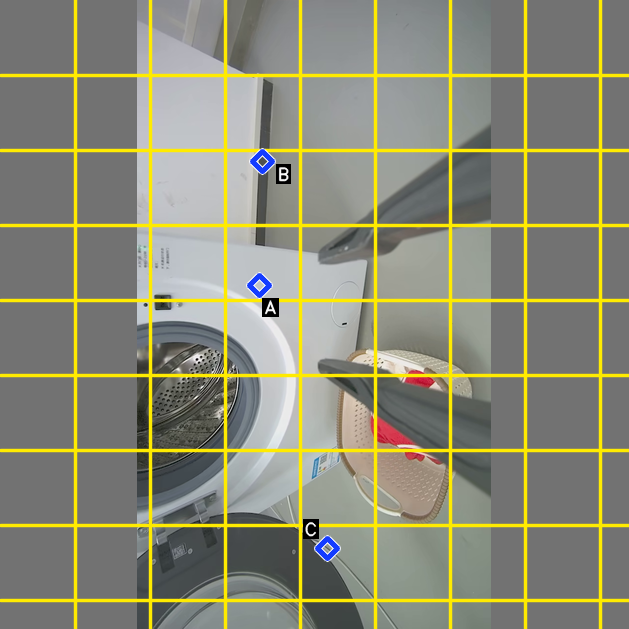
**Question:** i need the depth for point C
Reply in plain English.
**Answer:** Point C sits about 87.0 cm away.

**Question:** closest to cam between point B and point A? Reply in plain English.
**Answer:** Point A, I think.

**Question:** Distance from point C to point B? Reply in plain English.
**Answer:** Approximately 151.1 cm.

